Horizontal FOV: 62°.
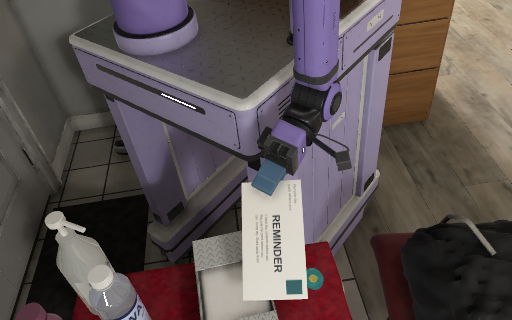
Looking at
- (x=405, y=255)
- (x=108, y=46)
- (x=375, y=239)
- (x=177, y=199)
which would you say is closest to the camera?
(x=405, y=255)

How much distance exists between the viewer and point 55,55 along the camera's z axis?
206.5 cm

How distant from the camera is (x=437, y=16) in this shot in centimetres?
174.5

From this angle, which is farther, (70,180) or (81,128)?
(81,128)

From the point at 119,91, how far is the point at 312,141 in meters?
0.535

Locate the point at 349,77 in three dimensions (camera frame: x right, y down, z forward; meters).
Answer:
(0.247, -0.218, 1.131)

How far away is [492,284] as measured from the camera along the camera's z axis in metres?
0.762

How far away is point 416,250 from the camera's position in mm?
882

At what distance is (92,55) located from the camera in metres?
1.010

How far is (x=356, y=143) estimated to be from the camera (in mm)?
1376

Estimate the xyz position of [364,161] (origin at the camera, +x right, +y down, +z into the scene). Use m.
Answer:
(0.365, 0.005, 1.440)

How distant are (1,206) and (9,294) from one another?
12.78 inches

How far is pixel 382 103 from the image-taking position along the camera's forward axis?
4.473ft

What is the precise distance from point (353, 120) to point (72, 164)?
1.508 m

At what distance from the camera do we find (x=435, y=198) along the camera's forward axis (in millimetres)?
1776

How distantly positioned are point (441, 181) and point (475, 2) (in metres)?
1.835

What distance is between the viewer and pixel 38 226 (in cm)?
185.4

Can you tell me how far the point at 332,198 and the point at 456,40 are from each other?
184.0 centimetres

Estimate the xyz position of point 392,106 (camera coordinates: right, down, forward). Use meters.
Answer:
(0.648, -0.254, 2.032)

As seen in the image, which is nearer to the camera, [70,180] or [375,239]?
[375,239]

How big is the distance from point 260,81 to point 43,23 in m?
1.576

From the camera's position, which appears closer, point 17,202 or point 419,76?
point 17,202

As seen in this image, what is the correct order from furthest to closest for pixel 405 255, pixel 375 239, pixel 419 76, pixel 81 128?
1. pixel 81 128
2. pixel 419 76
3. pixel 375 239
4. pixel 405 255
